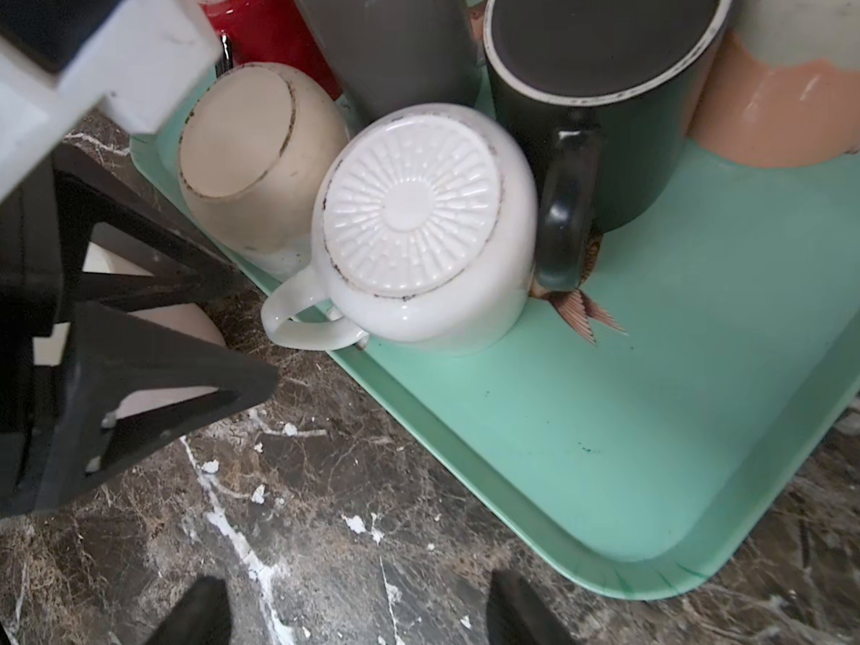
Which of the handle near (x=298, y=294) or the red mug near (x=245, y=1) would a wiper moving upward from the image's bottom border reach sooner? the handle
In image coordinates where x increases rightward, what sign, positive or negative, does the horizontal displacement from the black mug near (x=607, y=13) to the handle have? negative
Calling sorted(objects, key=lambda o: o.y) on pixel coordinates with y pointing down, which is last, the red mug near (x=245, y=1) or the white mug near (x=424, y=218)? the white mug
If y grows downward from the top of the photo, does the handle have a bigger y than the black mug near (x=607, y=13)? yes
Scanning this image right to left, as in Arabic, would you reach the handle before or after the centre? after
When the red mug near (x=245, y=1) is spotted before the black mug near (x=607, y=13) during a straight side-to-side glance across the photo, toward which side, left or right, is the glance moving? right
